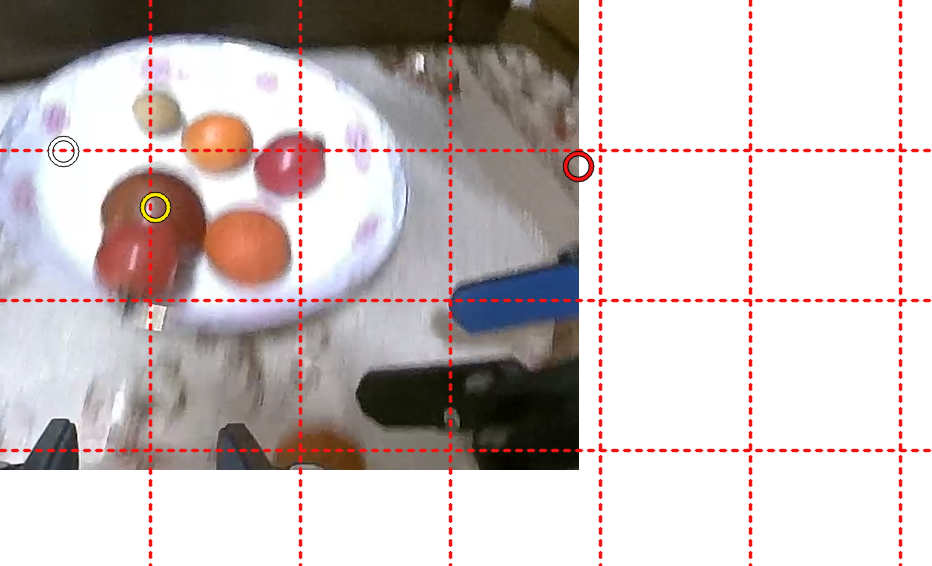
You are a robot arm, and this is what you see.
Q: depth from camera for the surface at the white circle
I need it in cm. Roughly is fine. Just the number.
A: 28
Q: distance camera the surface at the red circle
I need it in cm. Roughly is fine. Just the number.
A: 36
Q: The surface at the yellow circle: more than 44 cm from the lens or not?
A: nope
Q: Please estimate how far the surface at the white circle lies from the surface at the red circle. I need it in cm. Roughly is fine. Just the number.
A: 29
